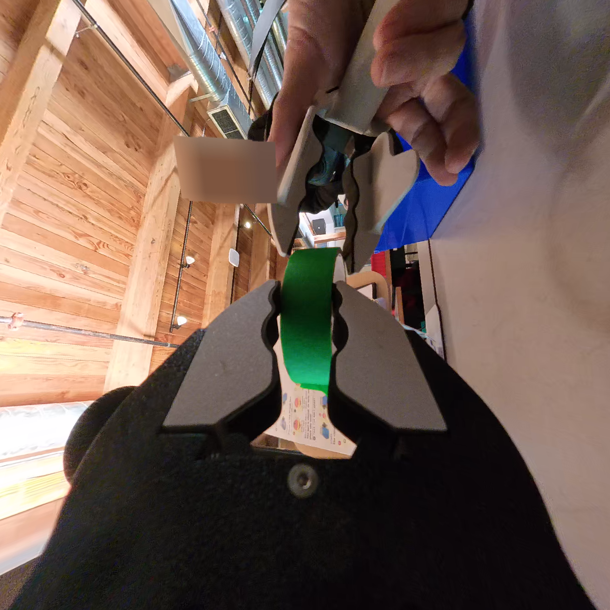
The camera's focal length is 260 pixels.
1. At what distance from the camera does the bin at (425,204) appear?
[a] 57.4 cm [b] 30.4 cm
b
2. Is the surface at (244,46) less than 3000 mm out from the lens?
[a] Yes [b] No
b
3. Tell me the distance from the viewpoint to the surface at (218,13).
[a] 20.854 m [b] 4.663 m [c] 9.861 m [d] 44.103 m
b
